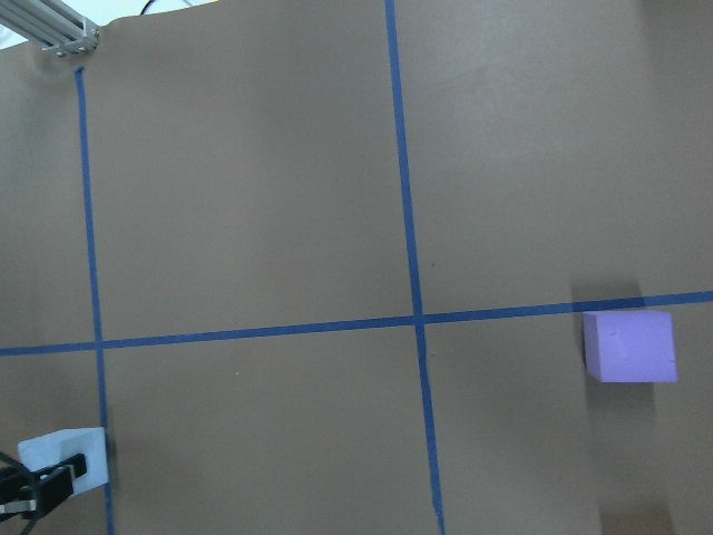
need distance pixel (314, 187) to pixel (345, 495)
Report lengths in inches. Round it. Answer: 14 inches
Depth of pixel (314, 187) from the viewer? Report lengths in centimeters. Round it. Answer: 59 centimeters
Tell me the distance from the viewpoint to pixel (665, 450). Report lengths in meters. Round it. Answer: 0.50 meters
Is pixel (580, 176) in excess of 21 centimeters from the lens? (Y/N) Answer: Y
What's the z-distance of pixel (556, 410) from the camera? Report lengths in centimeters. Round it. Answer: 52 centimeters
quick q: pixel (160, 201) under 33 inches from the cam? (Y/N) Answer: Y
